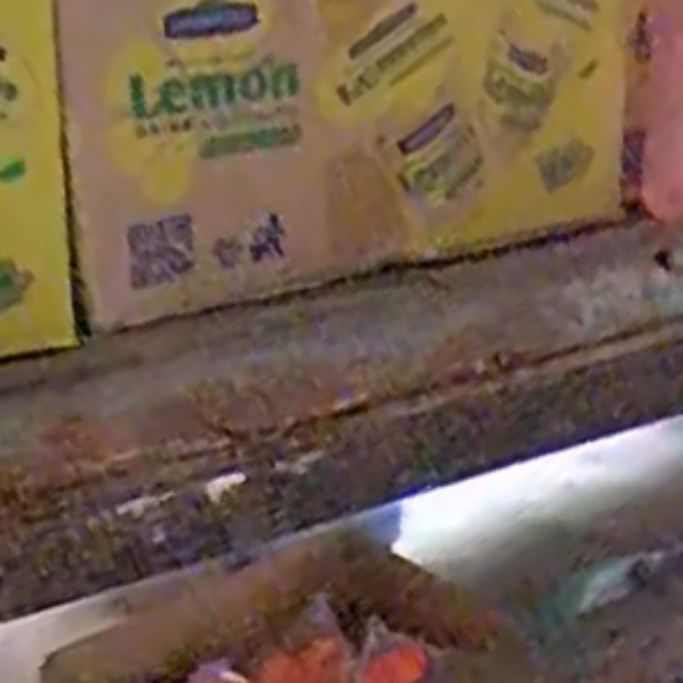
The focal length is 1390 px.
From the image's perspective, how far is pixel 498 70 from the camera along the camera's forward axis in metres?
0.54

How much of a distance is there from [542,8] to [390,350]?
178mm

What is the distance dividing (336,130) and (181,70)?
6.9 centimetres

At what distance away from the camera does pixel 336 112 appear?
51.2 cm

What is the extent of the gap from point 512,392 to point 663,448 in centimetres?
112.2

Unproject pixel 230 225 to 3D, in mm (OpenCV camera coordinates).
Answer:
(-40, -42, 503)

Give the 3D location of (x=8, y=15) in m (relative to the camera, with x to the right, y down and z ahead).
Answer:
(-0.105, -0.103, 0.443)

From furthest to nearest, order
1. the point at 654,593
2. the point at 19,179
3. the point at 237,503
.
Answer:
the point at 654,593 → the point at 19,179 → the point at 237,503

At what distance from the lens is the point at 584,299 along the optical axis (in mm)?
461

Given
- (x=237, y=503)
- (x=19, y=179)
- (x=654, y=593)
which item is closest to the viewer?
(x=237, y=503)

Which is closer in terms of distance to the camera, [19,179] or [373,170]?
[19,179]

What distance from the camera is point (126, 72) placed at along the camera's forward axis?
0.46m

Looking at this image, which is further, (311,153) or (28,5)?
(311,153)

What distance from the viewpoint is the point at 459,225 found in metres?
0.55

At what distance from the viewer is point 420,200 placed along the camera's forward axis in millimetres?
539

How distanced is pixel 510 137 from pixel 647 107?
0.09 meters

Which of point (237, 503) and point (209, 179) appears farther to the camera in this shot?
point (209, 179)

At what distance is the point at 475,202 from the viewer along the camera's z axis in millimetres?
550

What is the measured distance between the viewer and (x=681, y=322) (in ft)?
1.59

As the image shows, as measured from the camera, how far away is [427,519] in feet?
4.85

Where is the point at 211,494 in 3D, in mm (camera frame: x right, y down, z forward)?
(-37, 44, 406)

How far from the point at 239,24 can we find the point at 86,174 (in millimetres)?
74

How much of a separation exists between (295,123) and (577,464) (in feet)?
3.58
